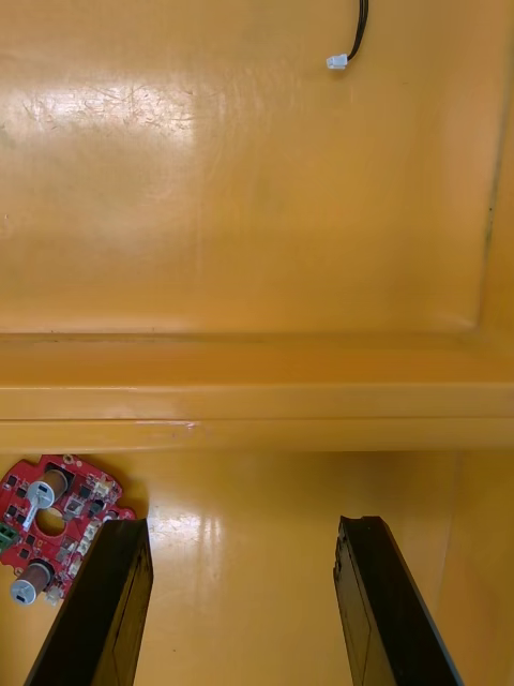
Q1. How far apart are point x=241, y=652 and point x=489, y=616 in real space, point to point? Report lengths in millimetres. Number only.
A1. 159

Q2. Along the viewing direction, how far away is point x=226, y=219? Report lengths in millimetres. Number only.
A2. 215

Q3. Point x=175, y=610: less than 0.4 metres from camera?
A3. Yes

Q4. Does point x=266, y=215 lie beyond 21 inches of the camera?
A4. No

